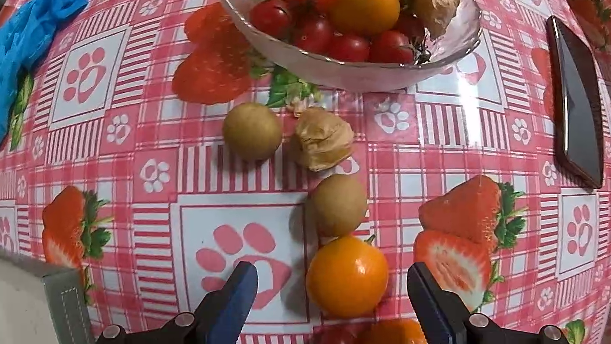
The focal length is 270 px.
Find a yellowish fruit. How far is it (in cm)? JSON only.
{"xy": [252, 132], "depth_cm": 10.9}
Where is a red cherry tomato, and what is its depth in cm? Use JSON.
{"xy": [391, 46], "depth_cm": 11.5}
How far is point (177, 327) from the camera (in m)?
0.067
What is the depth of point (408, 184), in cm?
13.9
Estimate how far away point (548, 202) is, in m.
0.151
